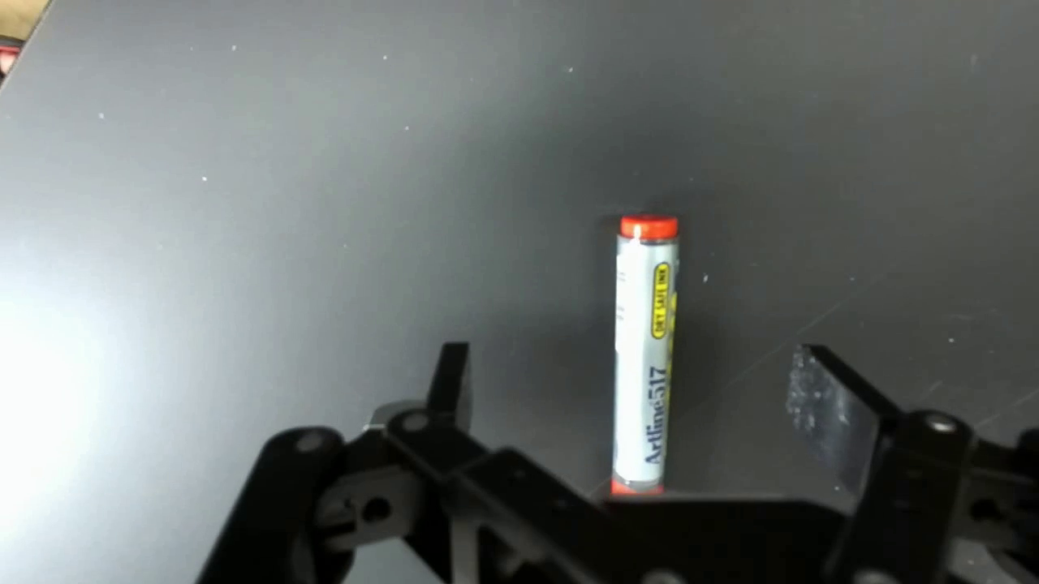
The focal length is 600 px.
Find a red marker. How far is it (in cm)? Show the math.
Location: (645, 357)
Endpoints: (614, 353), (672, 356)
Size in pixels = √((672 − 614)² + (356 − 353)²) = 58 px
Real size ≈ 1.8 cm
Distance from the camera = focal length × real size / size in pixels = 600 × 1.8 / 58 = 18.6 cm
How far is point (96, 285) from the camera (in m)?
0.21
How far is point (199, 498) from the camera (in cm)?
23.8
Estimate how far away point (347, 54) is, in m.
0.19
